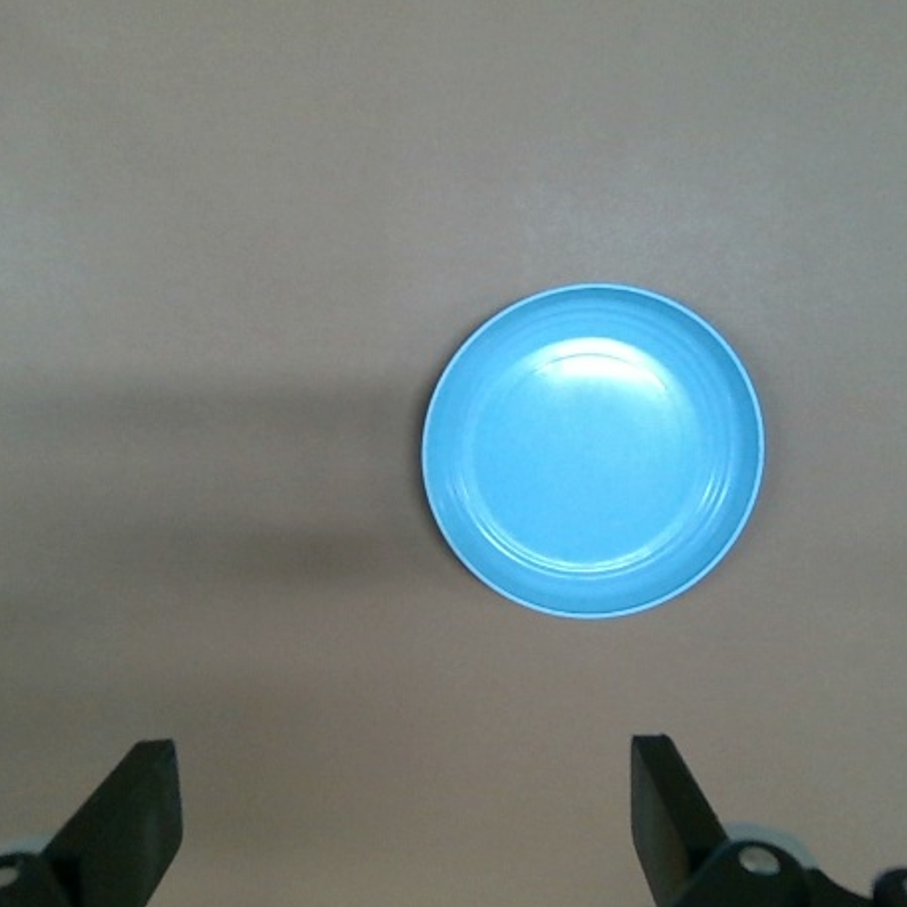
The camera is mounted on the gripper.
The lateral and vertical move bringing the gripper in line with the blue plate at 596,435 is 4in to the right and 2in up.
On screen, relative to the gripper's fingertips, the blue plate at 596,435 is higher.
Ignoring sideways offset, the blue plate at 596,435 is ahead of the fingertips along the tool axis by 12in.
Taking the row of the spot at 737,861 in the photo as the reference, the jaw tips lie above it.
